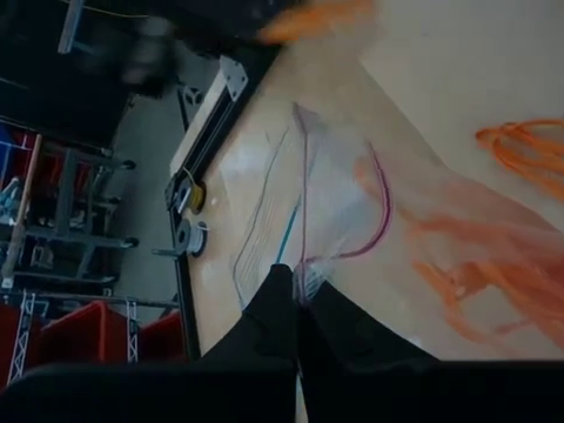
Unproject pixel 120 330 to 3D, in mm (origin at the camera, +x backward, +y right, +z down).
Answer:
(-1267, -554, 408)

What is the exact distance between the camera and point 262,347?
0.203 ft

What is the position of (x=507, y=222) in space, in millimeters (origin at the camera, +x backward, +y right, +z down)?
(-284, 164, 8)

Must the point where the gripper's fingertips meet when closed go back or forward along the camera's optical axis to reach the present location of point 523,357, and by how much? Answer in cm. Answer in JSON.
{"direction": "forward", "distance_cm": 14.8}

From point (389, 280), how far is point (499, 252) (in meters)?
0.099

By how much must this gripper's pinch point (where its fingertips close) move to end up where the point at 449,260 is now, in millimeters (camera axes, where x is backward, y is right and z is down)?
(-203, 130, 19)

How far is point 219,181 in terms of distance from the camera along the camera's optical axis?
689mm

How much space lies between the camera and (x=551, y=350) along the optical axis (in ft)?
0.808

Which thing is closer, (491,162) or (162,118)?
(491,162)

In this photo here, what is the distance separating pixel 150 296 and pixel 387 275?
9.122 feet

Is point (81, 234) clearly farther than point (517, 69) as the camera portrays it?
Yes

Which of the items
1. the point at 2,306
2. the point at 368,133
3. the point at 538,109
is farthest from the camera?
the point at 2,306

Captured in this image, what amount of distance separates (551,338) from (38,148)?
160.46 inches

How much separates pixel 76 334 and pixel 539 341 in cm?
140.1

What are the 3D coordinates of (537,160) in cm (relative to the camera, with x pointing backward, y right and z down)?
(-27.7, 18.1, -3.6)

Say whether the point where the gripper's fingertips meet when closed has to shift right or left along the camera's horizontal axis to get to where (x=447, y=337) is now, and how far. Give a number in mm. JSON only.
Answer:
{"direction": "right", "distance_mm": 123}

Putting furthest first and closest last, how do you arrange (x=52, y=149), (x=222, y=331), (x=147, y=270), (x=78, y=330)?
(x=52, y=149) > (x=147, y=270) > (x=78, y=330) > (x=222, y=331)

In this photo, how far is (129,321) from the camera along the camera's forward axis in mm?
1324

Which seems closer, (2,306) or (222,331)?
(222,331)

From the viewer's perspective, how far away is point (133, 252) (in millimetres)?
3404

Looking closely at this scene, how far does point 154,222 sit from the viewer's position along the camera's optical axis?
3.103 meters

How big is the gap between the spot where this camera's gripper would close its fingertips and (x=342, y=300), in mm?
28

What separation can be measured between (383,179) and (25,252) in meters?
3.833

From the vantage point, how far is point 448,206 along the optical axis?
0.324m

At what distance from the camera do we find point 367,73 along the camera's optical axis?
17.13 inches

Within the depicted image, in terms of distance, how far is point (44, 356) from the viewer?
1176 millimetres

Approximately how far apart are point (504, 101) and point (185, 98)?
3091mm
